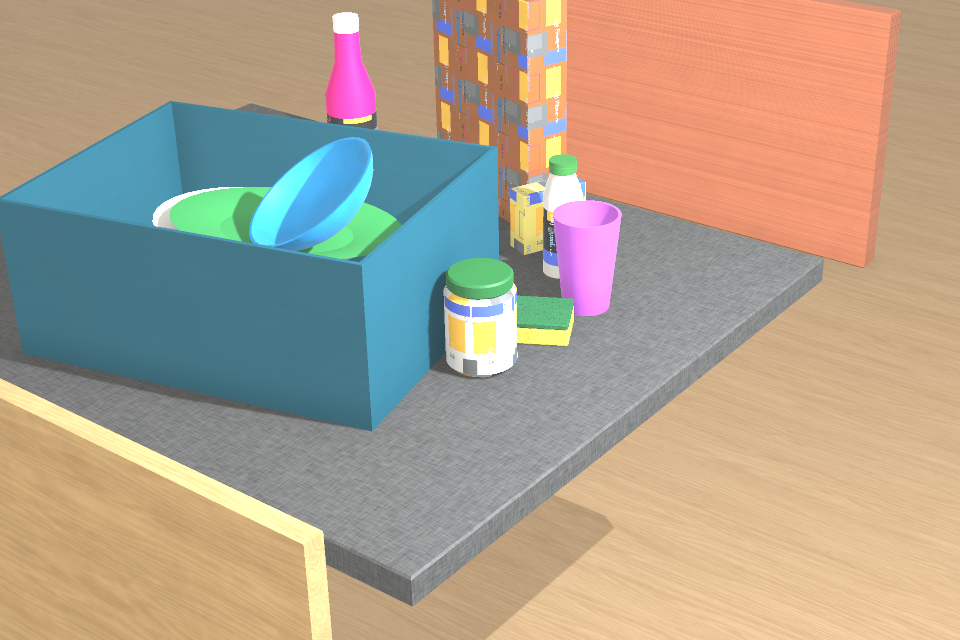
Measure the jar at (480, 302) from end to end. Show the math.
Physical size: about 11.5 cm
Edges: (480, 258), (480, 376)
Size in the image = 376 - 258 = 118 px
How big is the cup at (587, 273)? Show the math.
Physical size: about 12.1 cm
Edges: (587, 200), (587, 315)
Size in the image = 315 - 200 = 115 px
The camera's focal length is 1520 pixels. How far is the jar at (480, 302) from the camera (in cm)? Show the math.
Depth = focal length * physical size / size in the image = 1520 * 11.5 / 118 = 148.1 cm
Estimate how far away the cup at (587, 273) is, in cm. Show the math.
Depth = focal length * physical size / size in the image = 1520 * 12.1 / 115 = 159.9 cm
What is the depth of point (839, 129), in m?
3.231
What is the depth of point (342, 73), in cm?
178.9
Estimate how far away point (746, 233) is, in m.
3.480
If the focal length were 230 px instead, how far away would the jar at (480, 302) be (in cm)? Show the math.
Depth = focal length * physical size / size in the image = 230 * 11.5 / 118 = 22.4 cm
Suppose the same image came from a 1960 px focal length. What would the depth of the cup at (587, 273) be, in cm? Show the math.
Depth = focal length * physical size / size in the image = 1960 * 12.1 / 115 = 206.2 cm
